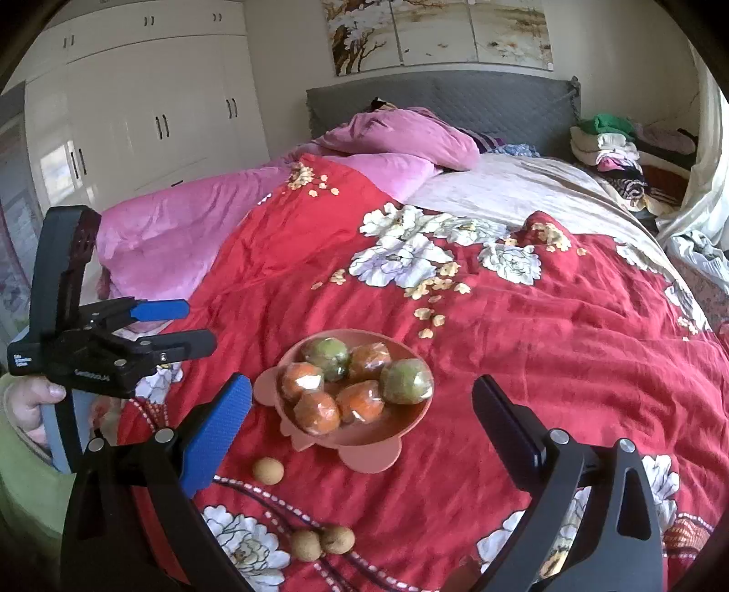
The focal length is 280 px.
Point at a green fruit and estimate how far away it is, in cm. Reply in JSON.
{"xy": [406, 383], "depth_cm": 20.9}
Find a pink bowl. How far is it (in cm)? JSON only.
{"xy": [365, 446], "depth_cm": 19.3}
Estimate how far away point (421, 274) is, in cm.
38.6
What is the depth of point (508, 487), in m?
0.148
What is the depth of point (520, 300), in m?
0.301
